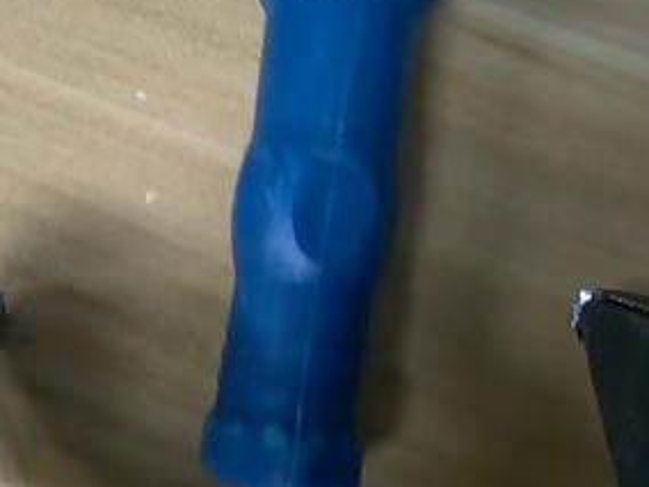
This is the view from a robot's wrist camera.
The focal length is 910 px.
Estimate the real-world distance between the screwdriver seen at (330, 106) and pixel (103, 444). [mm]
47
So how far away from us is the screwdriver seen at (330, 106) in this picture? [mm]
96
How far is pixel (103, 444) from me, looking through this camera? [mm]
103
What's the depth to pixel (369, 332)? [mm]
97
